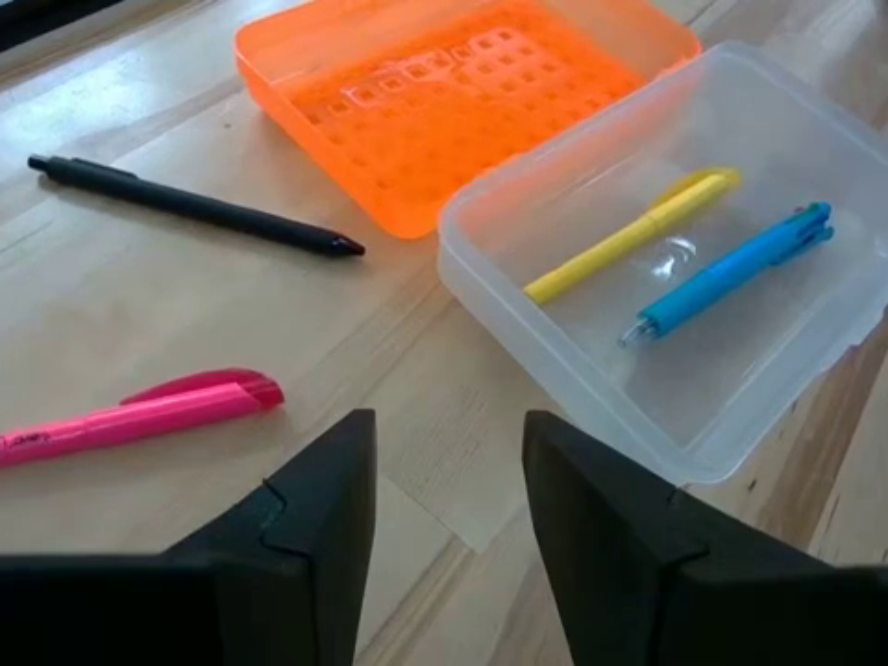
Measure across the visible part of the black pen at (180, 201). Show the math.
Actual span ~ 14.6 cm
Edge pixels: (28, 159), (364, 252)
Apparent span = sqrt((364 - 28)**2 + (252 - 159)**2) = 349 px
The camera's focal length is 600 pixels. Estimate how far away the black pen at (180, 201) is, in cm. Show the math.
Distance from the camera = focal length * actual span / apparent span = 600 * 14.6 / 349 = 25.1 cm
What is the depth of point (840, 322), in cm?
24.1
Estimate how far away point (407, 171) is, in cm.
27.7
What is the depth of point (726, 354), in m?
0.248
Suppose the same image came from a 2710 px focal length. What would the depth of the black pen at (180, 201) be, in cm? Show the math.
Distance from the camera = focal length * actual span / apparent span = 2710 * 14.6 / 349 = 113.4 cm
